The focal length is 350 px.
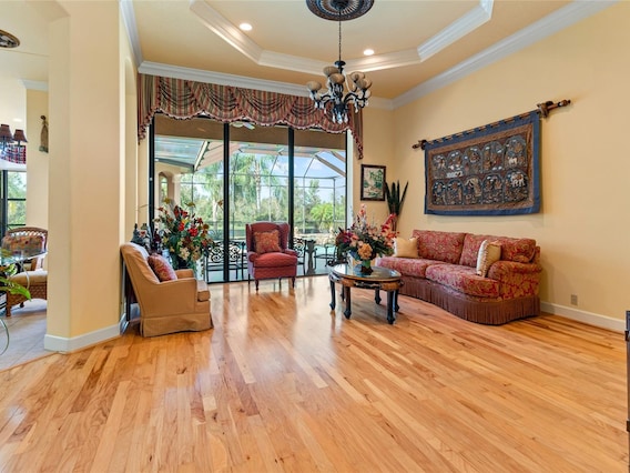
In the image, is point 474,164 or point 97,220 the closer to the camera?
point 97,220

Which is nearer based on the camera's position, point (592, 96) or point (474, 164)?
point (592, 96)

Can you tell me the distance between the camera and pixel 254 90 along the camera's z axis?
602 centimetres

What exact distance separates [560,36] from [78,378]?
594cm

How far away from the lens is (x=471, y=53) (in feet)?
16.2

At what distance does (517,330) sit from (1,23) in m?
6.78

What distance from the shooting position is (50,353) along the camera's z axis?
3.10 metres

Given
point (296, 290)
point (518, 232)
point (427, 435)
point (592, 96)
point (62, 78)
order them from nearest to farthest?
point (427, 435) → point (62, 78) → point (592, 96) → point (518, 232) → point (296, 290)

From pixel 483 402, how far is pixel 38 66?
6.98m

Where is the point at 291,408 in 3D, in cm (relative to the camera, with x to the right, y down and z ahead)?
(-15, 107, 218)

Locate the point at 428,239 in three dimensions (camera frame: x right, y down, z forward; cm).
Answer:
(183, 4, 552)

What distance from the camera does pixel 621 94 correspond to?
136 inches

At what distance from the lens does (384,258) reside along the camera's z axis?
225 inches

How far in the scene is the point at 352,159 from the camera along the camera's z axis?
684 cm

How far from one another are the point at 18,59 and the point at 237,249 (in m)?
4.13

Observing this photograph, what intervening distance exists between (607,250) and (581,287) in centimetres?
50

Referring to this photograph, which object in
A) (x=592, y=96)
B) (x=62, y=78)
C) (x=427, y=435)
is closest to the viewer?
(x=427, y=435)

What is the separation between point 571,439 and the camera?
1.81 metres

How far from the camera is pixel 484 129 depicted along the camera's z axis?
4.94 m

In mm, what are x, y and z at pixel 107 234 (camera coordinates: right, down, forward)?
(-2019, -16, 3469)

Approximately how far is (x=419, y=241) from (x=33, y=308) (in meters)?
5.46

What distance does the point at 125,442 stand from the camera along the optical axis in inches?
73.3

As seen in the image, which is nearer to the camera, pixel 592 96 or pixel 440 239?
pixel 592 96
